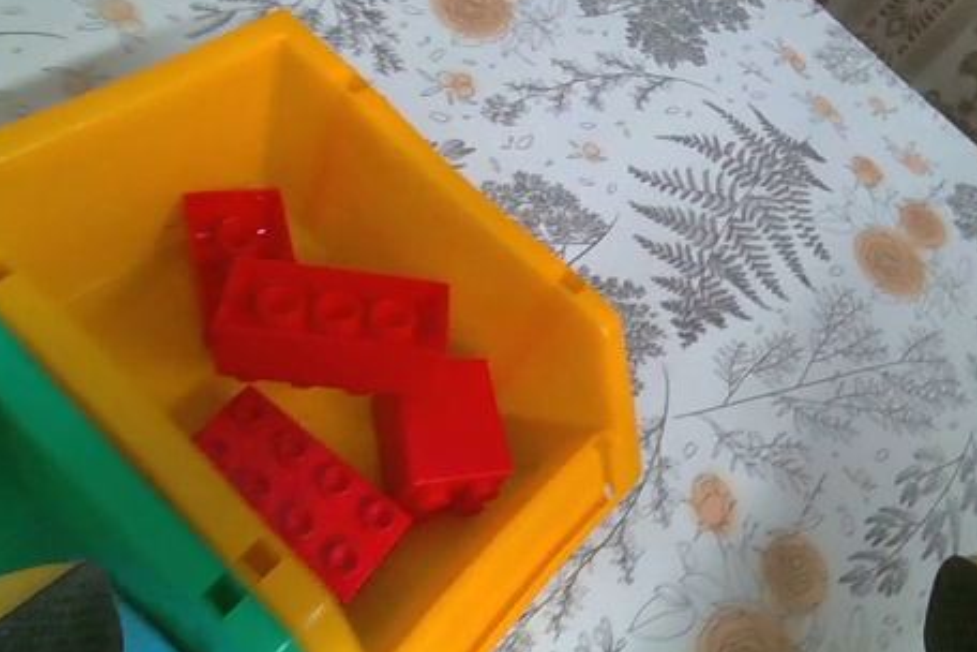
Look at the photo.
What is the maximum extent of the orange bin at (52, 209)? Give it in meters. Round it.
roughly 0.18 meters
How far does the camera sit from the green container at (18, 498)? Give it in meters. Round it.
roughly 0.23 meters
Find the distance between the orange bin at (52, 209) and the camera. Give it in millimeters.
roughly 223 millimeters
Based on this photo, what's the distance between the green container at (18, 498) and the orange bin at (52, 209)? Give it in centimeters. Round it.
roughly 8 centimeters
